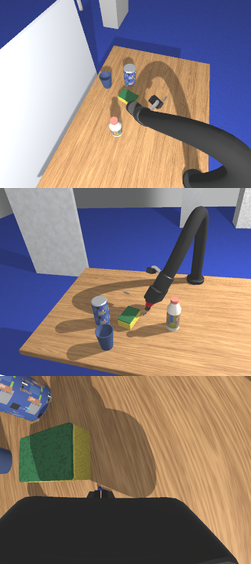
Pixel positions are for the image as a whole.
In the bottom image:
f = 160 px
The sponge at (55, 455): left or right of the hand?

left

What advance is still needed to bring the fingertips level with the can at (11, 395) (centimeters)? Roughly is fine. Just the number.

5

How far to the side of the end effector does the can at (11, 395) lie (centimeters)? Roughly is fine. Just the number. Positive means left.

12

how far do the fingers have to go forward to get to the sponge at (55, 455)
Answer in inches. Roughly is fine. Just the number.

1

